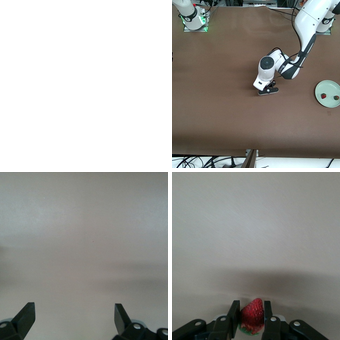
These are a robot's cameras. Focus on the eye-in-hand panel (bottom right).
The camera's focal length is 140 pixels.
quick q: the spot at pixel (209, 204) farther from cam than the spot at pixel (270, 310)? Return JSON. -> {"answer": true}
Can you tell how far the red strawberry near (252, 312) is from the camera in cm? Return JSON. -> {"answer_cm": 14.6}
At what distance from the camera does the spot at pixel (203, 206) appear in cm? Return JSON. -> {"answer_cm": 17.9}
